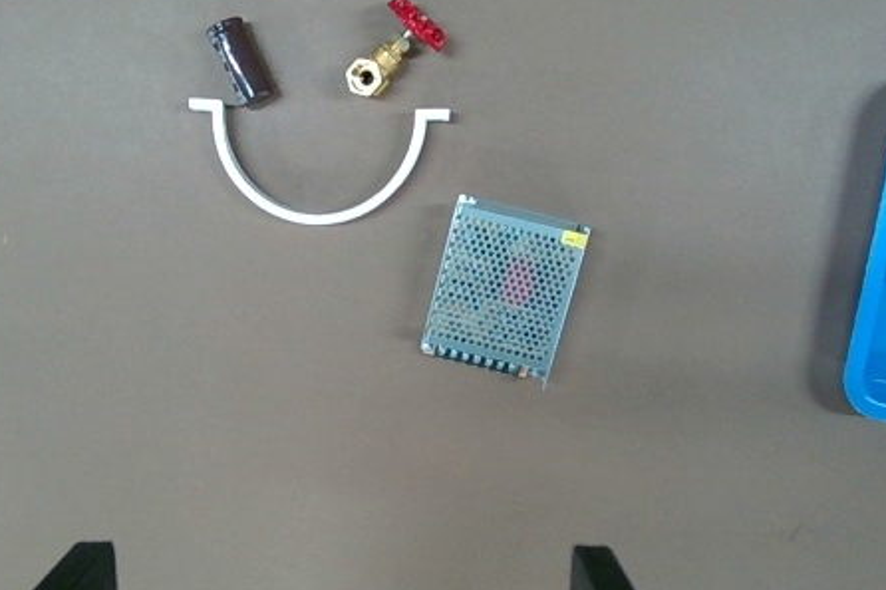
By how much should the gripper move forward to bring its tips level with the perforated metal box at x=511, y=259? 43 cm
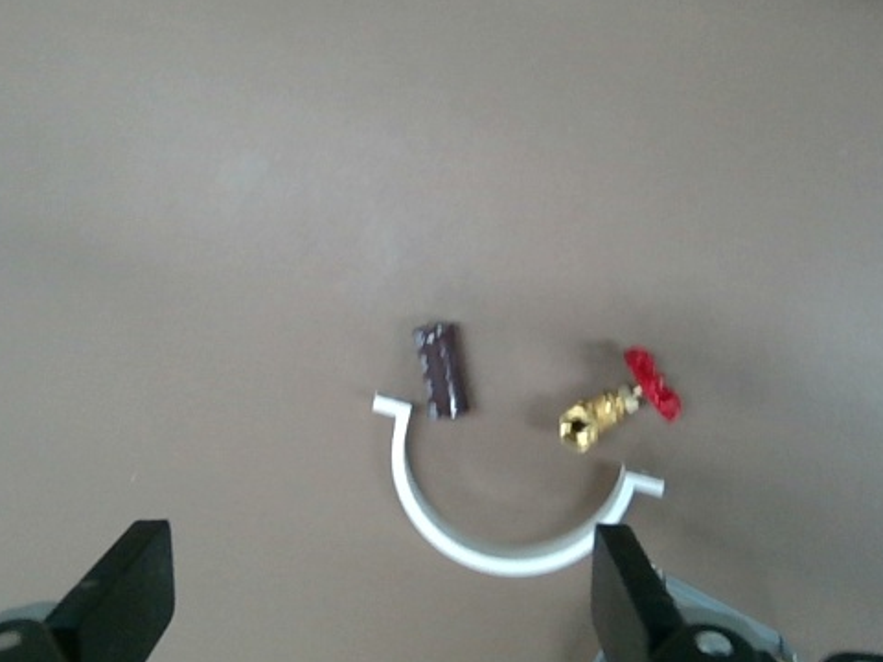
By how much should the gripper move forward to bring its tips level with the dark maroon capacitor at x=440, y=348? 31 cm
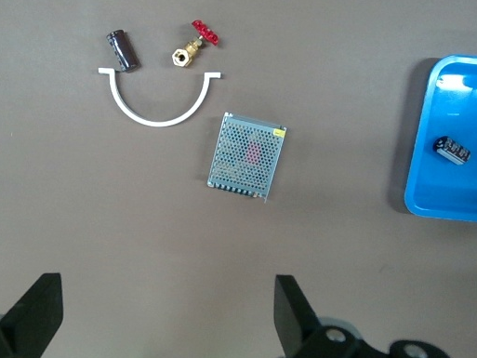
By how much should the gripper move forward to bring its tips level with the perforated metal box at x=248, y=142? 43 cm
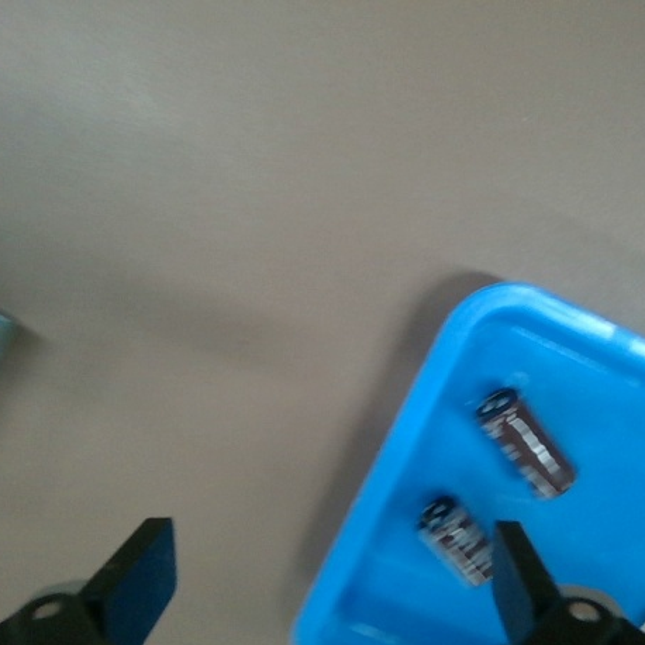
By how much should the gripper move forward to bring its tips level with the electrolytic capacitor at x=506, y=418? 13 cm
